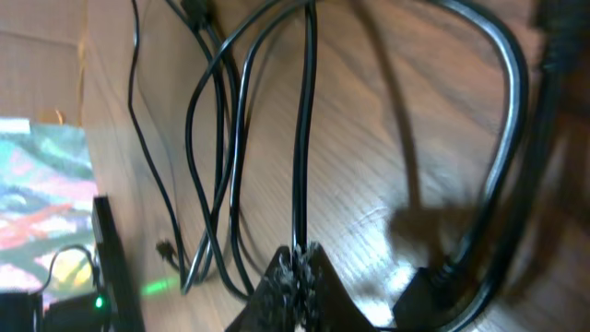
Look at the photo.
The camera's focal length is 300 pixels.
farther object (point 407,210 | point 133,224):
point 133,224
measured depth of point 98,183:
59.2cm
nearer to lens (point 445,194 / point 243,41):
point 445,194
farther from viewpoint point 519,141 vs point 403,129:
point 403,129
